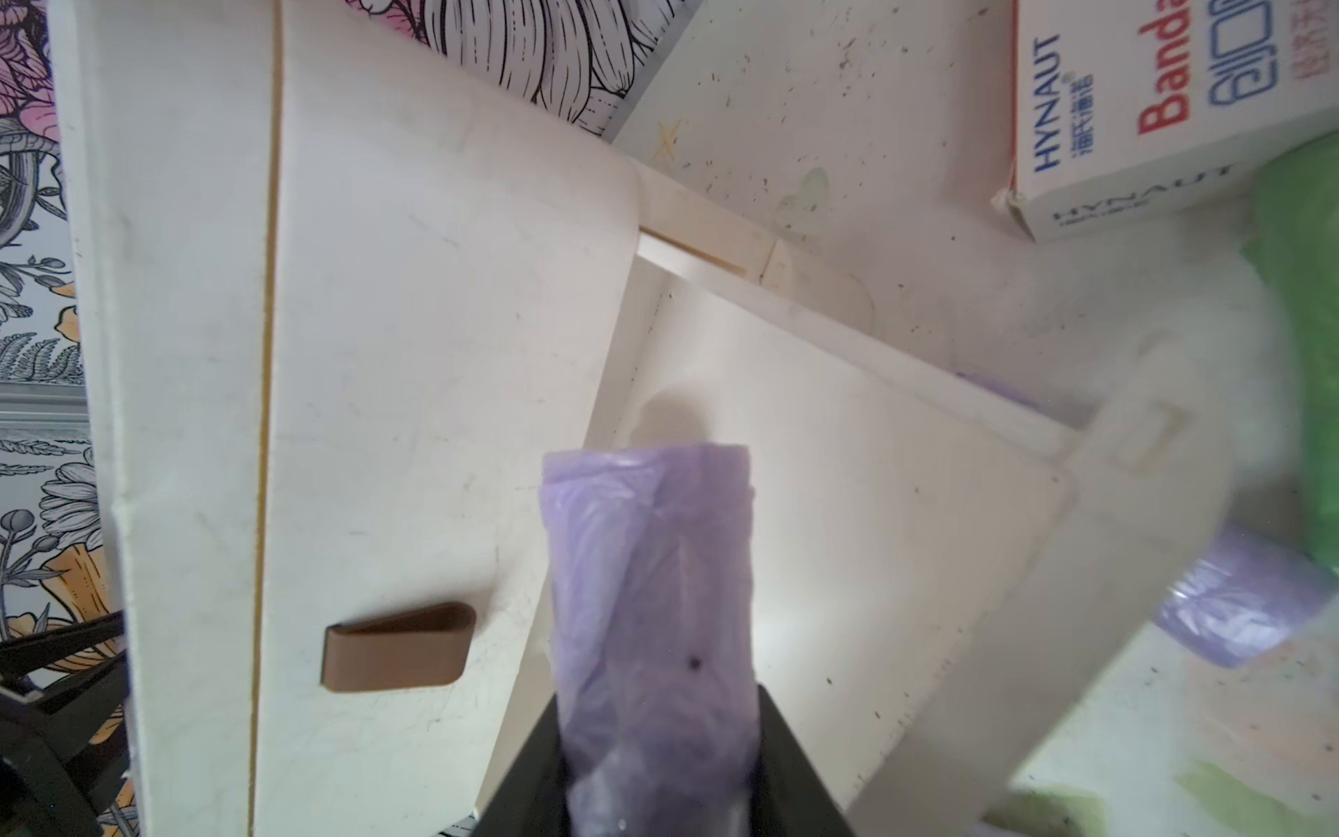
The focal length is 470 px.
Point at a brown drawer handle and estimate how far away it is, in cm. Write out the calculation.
Pixel: (406, 649)
Opposite edges: (395, 614), (402, 688)
Size in the image = √((402 - 395)² + (688 - 614)²) = 74 px
Physical size ≈ 2.2 cm
Depth = focal length × physical size / size in the image = 470 × 2.2 / 74 = 14.0 cm
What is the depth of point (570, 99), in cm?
37.9
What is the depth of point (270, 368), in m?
0.090
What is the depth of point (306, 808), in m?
0.148
